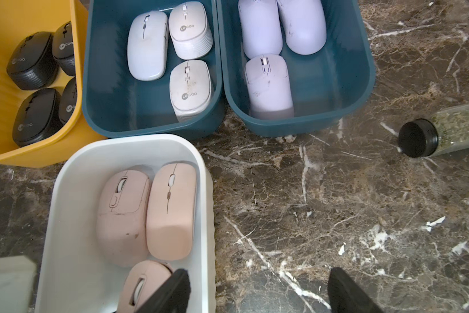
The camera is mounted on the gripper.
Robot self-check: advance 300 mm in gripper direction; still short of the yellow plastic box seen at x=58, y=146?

nope

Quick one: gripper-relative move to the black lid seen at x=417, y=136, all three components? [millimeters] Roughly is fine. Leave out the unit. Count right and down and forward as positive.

183, -20, 153

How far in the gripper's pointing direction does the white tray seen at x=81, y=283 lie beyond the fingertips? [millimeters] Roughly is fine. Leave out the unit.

73

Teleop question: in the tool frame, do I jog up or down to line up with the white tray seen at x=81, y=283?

down

